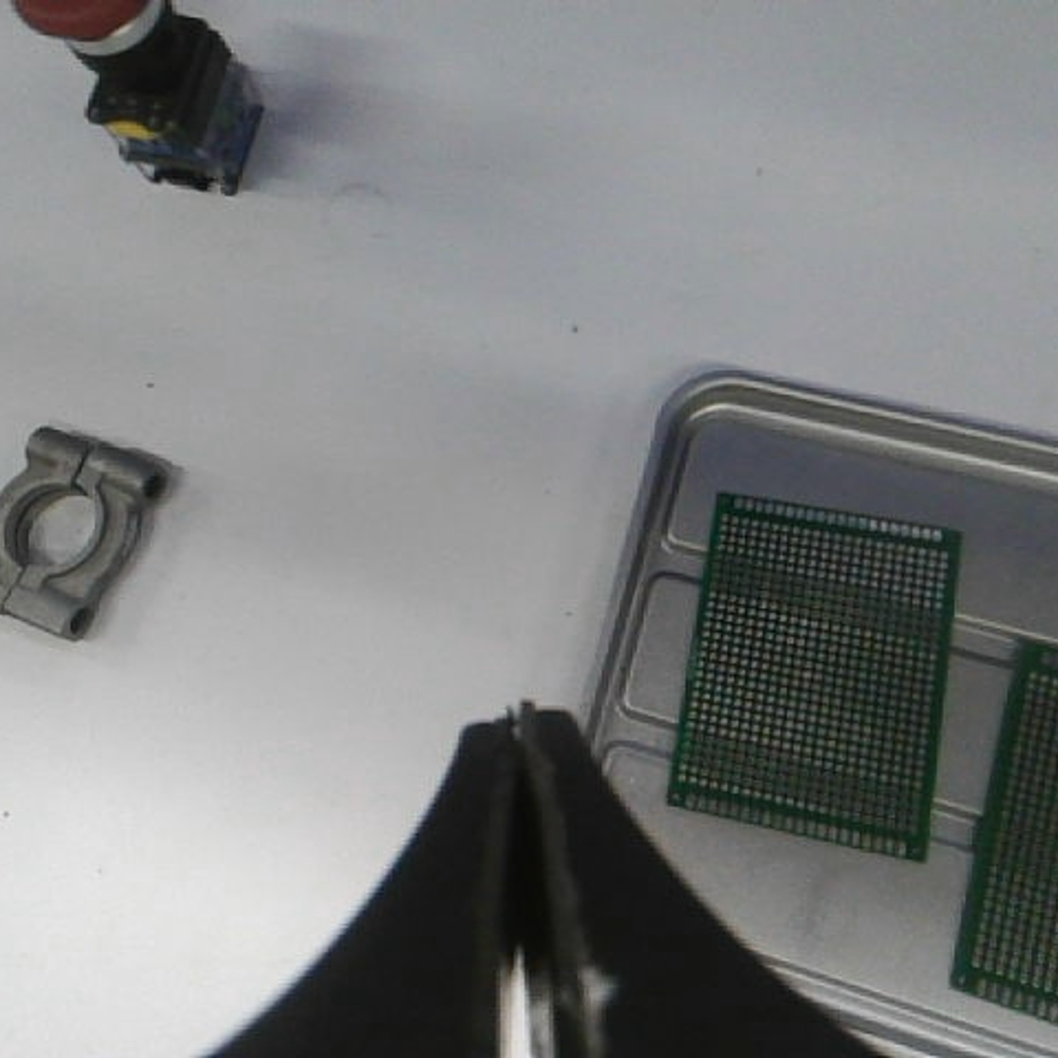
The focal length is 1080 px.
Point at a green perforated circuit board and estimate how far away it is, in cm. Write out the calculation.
Position in the image: (818, 666)
Opposite edges: (795, 832), (848, 514)
Apparent span = sqrt((848 - 795)**2 + (832 - 514)**2) = 322 px
Real span ~ 7.9 cm
Depth = focal length * real span / apparent span = 1080 * 7.9 / 322 = 26.5 cm
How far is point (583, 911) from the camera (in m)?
0.077
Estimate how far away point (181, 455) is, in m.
0.311
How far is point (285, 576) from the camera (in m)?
0.297
